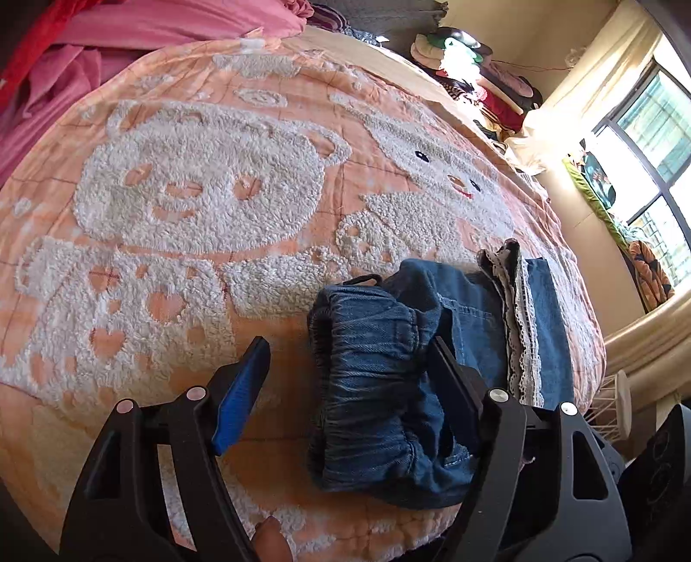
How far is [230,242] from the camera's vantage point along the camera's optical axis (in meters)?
0.155

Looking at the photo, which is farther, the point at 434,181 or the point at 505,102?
the point at 505,102

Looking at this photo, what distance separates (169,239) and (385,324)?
13.5cm

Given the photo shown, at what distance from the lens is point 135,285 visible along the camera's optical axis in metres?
0.113

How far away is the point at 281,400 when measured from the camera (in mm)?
120

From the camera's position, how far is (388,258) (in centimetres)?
20.4

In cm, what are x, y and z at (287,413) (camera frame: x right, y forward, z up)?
(-2.9, 11.8, -6.9)

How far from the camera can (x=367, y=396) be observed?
9.1 cm

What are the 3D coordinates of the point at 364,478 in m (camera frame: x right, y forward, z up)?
(0.007, 0.078, -0.076)

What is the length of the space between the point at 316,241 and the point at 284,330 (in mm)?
71

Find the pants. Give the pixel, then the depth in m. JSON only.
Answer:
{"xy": [380, 389], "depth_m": 0.094}

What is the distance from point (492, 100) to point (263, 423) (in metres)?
2.051

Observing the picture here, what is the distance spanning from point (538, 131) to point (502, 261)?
1.949m

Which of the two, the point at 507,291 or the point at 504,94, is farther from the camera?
the point at 504,94

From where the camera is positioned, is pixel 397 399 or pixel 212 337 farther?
pixel 212 337

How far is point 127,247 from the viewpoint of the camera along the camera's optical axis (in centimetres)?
12.0

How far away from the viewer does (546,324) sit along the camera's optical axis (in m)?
0.249

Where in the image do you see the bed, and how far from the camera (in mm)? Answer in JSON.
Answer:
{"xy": [172, 215], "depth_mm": 145}

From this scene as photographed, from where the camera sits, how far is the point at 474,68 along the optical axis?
1208 mm
